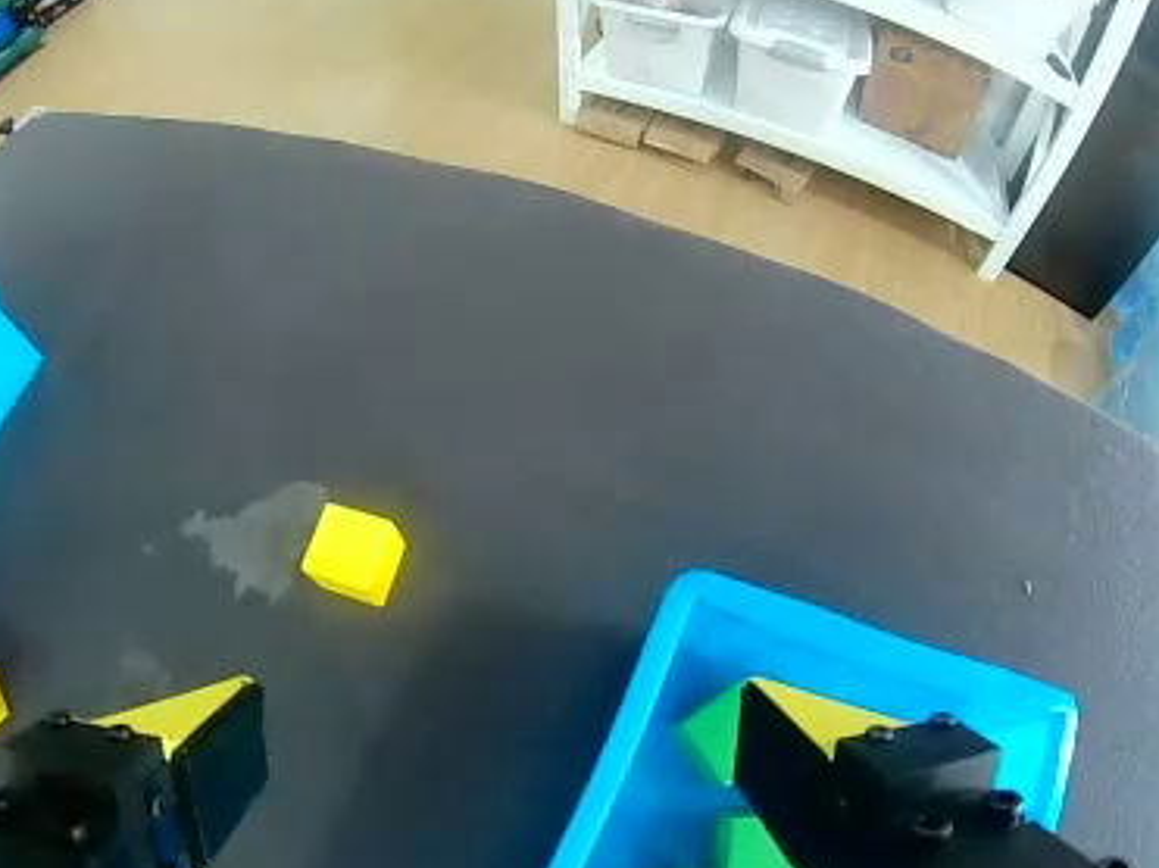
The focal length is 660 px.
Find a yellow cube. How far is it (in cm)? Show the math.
Location: (354, 557)
Opposite edges: (309, 538), (395, 567)
Size in pixels = sqrt((395 - 309)^2 + (567 - 538)^2) = 91 px
True size: about 3.7 cm
Depth = focal length * true size / size in pixels = 660 * 3.7 / 91 = 26.8 cm
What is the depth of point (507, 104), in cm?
152.7
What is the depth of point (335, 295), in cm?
34.8
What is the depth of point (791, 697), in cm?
9.6
